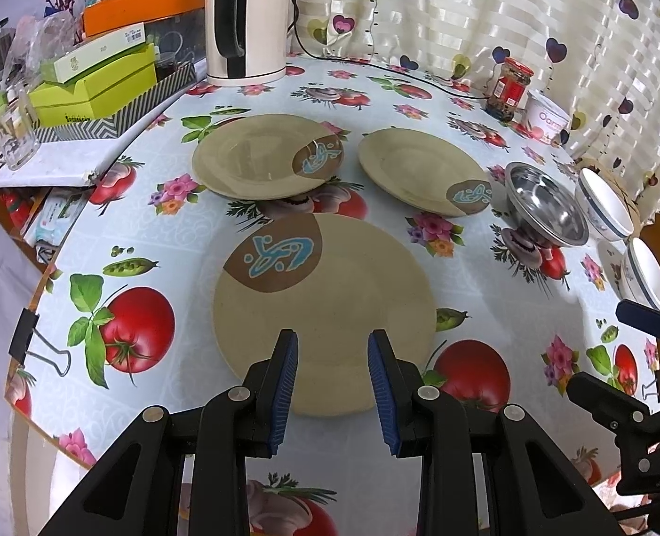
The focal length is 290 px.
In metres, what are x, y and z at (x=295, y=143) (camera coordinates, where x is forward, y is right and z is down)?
(0.282, -0.036, -0.130)

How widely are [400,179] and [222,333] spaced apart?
211mm

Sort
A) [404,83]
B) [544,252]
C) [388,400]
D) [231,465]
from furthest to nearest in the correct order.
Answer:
[404,83] → [544,252] → [388,400] → [231,465]

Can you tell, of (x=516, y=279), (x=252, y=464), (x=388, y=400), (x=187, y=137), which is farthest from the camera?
(x=187, y=137)

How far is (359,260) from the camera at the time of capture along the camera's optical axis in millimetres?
213

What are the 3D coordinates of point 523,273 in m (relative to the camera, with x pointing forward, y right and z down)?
(0.235, 0.188, 0.006)

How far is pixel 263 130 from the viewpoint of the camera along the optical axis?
0.29 m

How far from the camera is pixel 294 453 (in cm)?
14.1

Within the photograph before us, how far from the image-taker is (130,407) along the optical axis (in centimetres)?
13.9

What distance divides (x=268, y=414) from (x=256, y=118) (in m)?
0.31

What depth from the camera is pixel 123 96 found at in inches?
11.73

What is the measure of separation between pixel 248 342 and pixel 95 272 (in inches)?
6.14

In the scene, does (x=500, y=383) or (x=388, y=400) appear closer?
(x=388, y=400)

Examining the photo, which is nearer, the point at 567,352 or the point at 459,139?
the point at 567,352

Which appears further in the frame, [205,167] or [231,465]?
[205,167]

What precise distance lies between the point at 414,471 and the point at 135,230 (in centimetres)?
28.4

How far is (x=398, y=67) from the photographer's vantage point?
53.0cm

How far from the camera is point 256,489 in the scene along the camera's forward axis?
0.13 meters

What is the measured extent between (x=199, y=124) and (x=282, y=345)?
329mm

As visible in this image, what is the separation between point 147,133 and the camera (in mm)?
288

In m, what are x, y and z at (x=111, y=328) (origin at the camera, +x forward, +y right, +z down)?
(0.165, -0.160, 0.045)

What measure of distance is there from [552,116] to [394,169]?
444mm

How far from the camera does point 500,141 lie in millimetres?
391
